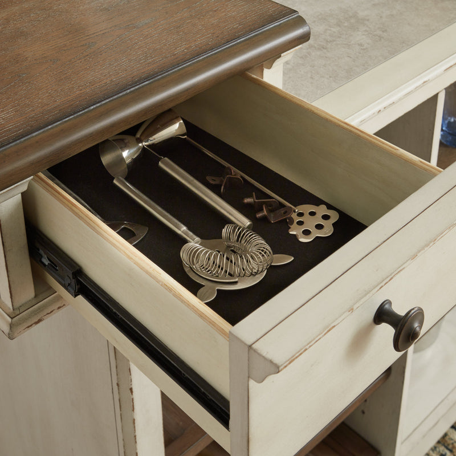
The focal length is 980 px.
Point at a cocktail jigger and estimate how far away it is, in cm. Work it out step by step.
Position in the image: (133, 148)
Edge pixels: (112, 137), (252, 223)
Size in pixels = √((252 - 112)² + (223 - 137)²) = 164 px
Physical size ≈ 18.0 cm
Depth = focal length × physical size / size in pixels = 980 × 18.0 / 164 = 107.6 cm
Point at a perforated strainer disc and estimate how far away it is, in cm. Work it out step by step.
Position in the image: (312, 222)
Edge pixels: (289, 226), (338, 216)
Size in pixels = √((338 - 289)² + (226 - 216)²) = 50 px
Physical size ≈ 5.1 cm
Depth = focal length × physical size / size in pixels = 980 × 5.1 / 50 = 100.0 cm
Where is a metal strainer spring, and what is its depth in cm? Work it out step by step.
Position in the image: (232, 256)
Edge pixels: (182, 259), (272, 251)
Size in pixels = √((272 - 182)² + (259 - 251)²) = 90 px
Physical size ≈ 8.8 cm
Depth = focal length × physical size / size in pixels = 980 × 8.8 / 90 = 95.8 cm
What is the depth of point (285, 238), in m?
1.001
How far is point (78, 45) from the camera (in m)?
0.963
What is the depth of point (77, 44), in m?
0.966
